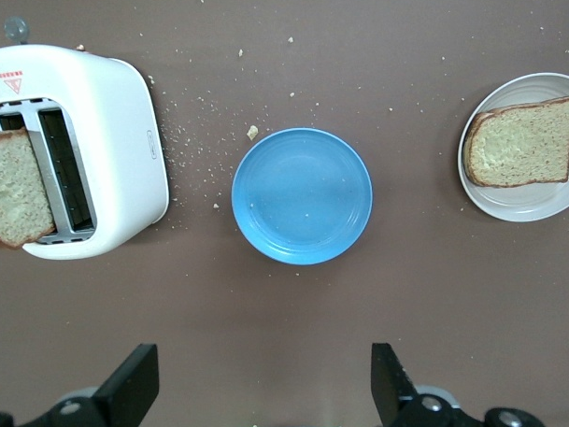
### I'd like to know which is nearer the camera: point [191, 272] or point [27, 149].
Point [27, 149].

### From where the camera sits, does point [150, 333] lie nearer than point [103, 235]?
Nope.

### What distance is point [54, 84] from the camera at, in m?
0.35 m.

